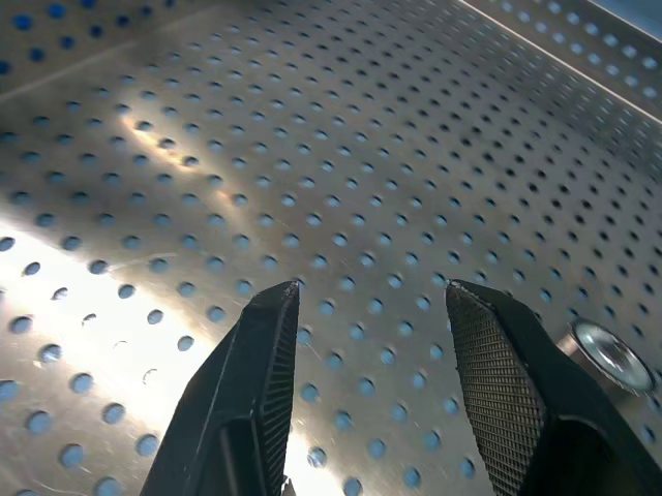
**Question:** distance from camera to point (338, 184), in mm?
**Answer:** That's 223 mm.

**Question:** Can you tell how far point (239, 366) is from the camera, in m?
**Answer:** The depth is 0.068 m.

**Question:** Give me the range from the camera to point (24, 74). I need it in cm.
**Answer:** Somewhere near 21.3 cm.

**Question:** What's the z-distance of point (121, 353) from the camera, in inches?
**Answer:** About 6.2 in from the camera.

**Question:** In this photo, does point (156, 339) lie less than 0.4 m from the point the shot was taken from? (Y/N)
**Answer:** Y

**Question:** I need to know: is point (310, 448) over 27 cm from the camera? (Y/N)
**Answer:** N

